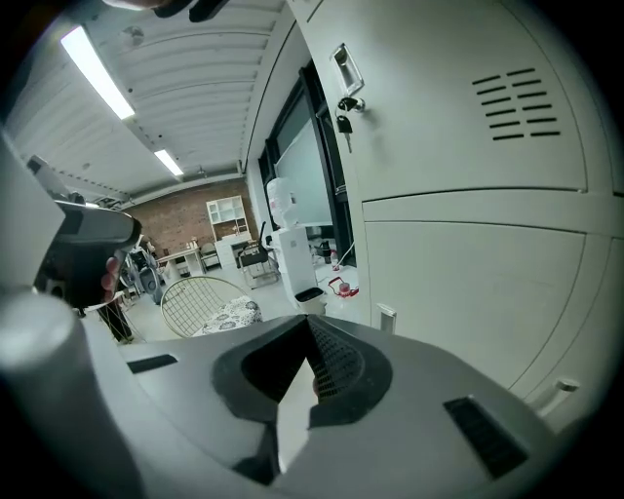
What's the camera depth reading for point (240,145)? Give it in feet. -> Somewhere near 9.4 ft.
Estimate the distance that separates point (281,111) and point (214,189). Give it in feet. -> Around 9.8 ft.
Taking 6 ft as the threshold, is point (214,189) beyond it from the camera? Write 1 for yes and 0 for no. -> 1
